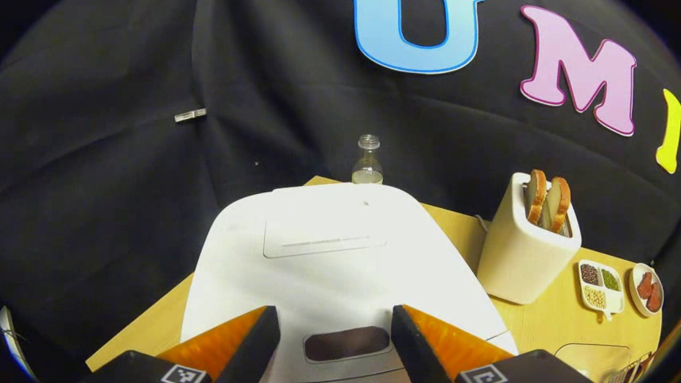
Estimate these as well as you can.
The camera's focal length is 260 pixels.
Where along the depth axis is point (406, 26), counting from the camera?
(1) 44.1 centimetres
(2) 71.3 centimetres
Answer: 1
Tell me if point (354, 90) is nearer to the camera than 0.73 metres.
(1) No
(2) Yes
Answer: 2
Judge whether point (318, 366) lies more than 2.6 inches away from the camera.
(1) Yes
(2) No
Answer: 1
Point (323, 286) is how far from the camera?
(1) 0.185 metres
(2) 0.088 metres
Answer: 1
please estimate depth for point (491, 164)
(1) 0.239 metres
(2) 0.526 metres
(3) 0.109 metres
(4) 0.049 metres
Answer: 2
